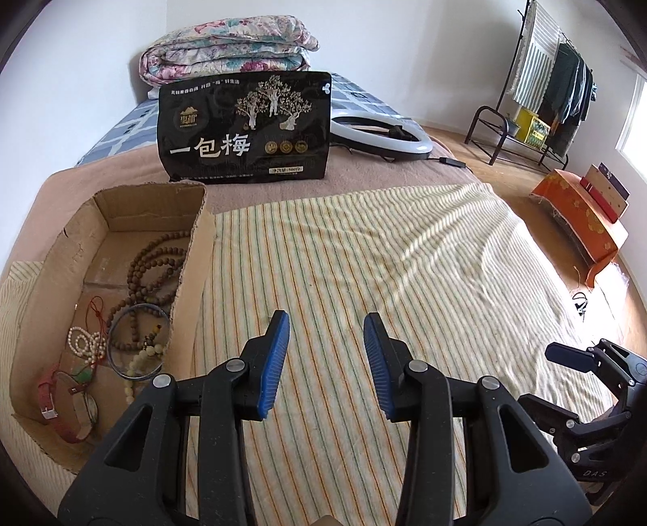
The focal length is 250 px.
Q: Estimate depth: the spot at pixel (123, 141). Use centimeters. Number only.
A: 43.8
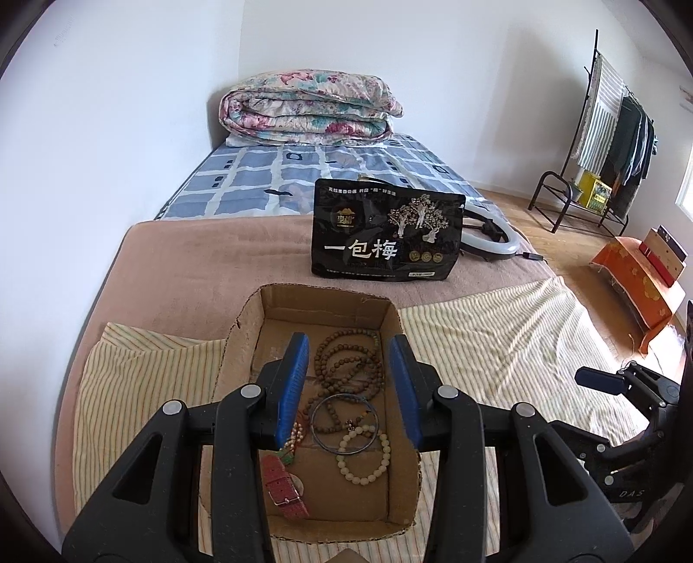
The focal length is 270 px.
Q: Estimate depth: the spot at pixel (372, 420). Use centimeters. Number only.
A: 25.4
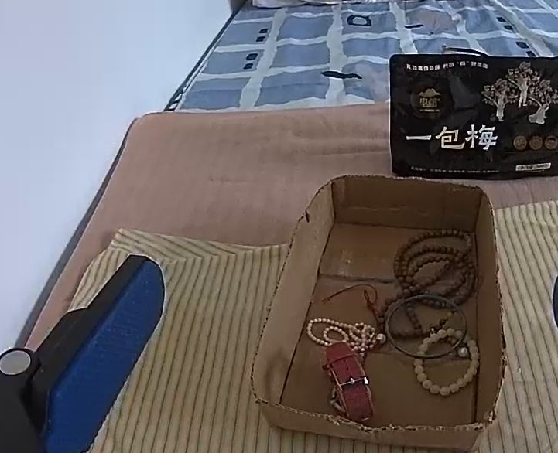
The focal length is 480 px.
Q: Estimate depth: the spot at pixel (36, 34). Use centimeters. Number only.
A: 46.9
